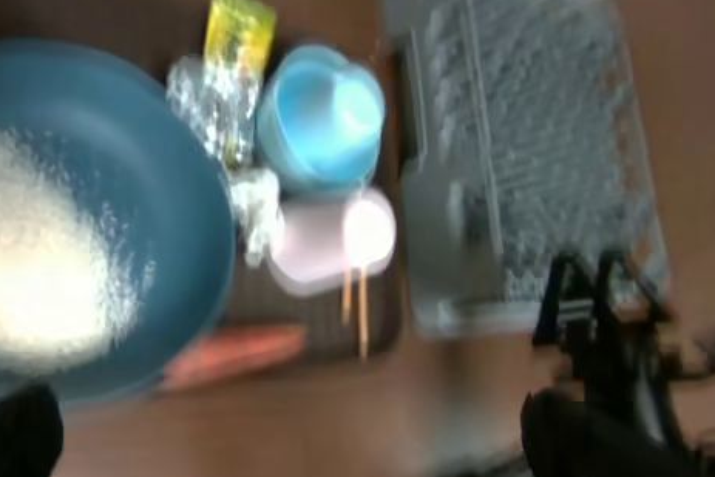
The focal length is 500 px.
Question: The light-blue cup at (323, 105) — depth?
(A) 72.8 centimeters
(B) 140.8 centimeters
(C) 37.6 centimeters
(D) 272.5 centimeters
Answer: (C)

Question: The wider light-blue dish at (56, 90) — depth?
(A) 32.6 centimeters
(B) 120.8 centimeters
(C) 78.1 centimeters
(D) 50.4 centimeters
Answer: (A)

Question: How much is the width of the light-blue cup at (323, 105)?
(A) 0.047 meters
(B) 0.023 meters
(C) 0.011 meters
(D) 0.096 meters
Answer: (D)

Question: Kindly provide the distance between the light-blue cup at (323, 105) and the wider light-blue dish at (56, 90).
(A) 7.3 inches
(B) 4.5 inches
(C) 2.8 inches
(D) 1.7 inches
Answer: (A)

